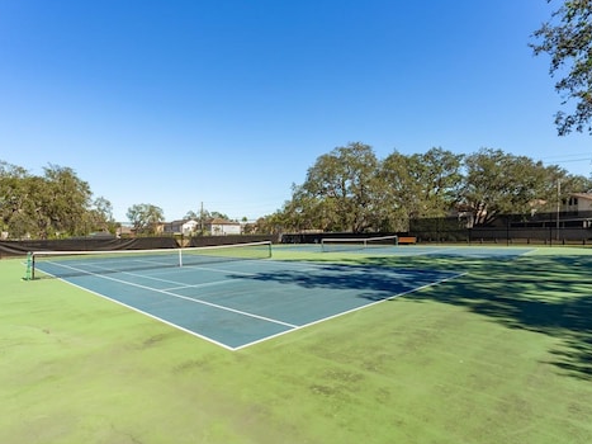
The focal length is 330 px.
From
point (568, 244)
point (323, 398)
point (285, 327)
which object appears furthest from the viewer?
point (568, 244)

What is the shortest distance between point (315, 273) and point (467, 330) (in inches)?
319

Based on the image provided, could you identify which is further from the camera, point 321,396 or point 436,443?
point 321,396

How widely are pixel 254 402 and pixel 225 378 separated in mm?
702

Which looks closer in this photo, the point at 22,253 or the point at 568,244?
the point at 22,253

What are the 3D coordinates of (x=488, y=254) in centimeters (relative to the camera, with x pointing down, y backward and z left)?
(226, -2243, -1295)

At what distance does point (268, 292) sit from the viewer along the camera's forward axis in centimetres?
920

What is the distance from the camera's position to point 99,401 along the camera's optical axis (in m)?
3.26

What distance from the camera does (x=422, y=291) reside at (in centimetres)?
922

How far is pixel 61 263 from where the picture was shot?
19.7 meters

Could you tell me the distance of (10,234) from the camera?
106 feet

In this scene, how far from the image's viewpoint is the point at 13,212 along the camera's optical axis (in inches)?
1286

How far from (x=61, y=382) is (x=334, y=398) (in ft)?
10.5

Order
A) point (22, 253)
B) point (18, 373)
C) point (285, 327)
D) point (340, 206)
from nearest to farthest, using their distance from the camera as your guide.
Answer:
point (18, 373)
point (285, 327)
point (22, 253)
point (340, 206)

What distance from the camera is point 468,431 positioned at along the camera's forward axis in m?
2.76

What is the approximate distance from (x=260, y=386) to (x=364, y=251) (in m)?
23.8

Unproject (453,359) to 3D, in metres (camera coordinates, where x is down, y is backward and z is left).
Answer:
(1.86, -4.37, -2.11)

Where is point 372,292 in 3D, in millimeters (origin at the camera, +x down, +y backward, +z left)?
(1988, -9085, -2110)

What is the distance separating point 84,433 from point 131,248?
1155 inches

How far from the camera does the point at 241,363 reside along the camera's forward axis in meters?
4.23

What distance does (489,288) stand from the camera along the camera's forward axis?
31.4ft

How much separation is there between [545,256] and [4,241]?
36.7 meters

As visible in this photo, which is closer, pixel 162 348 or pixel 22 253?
pixel 162 348
